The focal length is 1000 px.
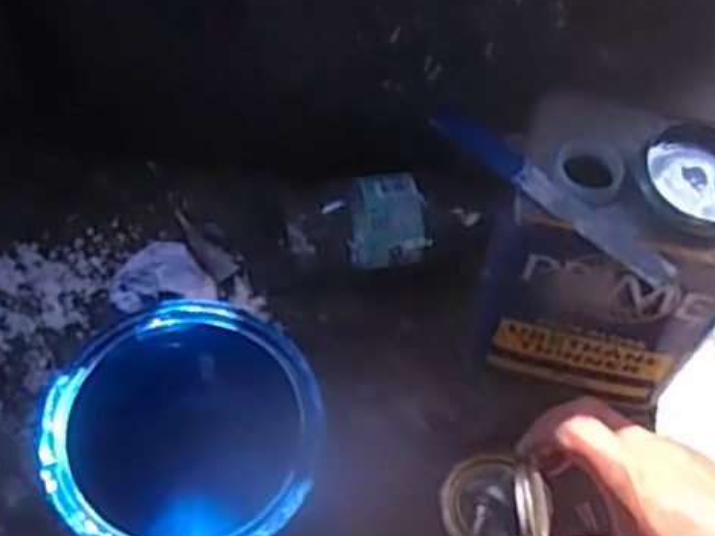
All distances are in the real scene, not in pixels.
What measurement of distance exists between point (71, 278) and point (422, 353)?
31.1cm

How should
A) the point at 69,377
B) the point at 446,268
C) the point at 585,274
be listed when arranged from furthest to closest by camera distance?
the point at 446,268 → the point at 585,274 → the point at 69,377

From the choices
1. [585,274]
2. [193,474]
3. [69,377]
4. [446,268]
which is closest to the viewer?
[69,377]

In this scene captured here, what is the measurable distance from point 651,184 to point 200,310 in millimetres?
293

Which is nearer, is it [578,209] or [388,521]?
[578,209]

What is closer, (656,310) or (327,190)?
(656,310)

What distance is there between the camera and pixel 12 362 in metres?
0.83

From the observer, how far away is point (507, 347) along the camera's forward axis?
2.564ft

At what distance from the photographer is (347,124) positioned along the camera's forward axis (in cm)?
83.1

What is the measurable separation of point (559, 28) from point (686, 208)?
0.518ft

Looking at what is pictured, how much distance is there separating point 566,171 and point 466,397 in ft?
0.89

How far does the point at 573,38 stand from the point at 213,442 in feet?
1.33

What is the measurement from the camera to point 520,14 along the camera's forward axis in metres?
0.68

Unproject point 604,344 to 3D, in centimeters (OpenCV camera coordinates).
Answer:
(18.5, 5.7, 74.8)

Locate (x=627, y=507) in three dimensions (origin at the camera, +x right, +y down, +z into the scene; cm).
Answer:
(13.6, 12.1, 50.4)

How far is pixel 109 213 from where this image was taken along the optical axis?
0.89 meters

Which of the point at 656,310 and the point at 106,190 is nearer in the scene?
the point at 656,310

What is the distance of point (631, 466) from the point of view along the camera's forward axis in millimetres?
511

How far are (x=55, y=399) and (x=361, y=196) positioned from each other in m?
0.33

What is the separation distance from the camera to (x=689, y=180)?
637mm

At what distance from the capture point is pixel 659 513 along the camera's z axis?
1.629 ft

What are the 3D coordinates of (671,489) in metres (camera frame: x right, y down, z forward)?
(0.159, 0.112, 0.506)

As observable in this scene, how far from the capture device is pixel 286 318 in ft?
2.84
